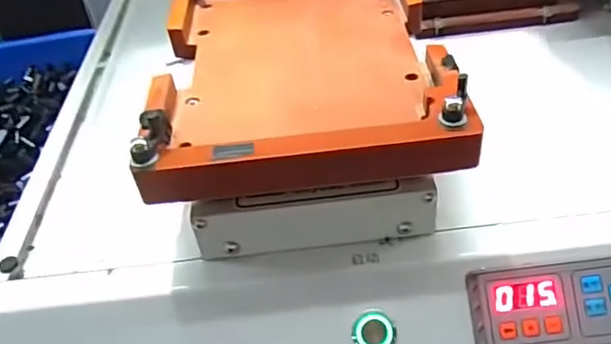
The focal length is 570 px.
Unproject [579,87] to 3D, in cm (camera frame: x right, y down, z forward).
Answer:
(18.7, -5.7, 38.3)

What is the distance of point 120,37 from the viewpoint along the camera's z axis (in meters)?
0.495

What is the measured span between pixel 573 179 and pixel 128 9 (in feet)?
1.346

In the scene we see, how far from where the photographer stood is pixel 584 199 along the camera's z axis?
314 mm

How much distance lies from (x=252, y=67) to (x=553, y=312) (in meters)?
0.208

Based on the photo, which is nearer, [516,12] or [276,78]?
[276,78]

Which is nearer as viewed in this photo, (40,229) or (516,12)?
(40,229)

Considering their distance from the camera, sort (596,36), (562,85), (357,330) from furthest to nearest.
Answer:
(596,36)
(562,85)
(357,330)

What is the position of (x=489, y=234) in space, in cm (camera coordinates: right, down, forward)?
(9.6, 3.3, 29.2)

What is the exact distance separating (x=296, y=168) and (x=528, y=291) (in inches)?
5.04

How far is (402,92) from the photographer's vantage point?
30.0 centimetres

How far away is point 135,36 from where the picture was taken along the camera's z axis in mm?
497

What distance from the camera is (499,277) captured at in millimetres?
273

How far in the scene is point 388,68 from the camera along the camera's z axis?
1.052 feet

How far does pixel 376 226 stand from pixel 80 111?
0.243 meters

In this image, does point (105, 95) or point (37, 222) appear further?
point (105, 95)

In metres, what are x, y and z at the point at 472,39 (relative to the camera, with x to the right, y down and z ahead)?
(0.129, -0.101, 0.437)

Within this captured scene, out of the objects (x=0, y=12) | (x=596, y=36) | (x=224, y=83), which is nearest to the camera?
(x=224, y=83)

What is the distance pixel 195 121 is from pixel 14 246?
0.394ft

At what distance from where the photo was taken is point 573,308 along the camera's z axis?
10.59 inches

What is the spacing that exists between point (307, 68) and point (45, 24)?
0.705 meters

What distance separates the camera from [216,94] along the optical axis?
31.5 centimetres

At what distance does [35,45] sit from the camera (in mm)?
678
